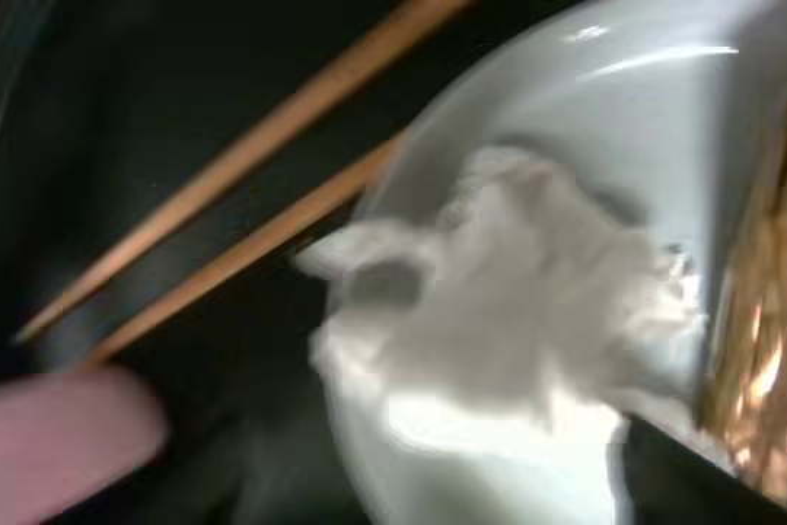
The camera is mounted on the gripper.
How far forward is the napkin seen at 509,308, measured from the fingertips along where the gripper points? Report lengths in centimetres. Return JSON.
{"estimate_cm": 4.8}
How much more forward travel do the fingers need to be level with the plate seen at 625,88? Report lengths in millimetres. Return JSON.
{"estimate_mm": 50}
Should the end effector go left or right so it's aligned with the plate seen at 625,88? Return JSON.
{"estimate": "right"}
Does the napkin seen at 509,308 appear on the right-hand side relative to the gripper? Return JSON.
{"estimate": true}
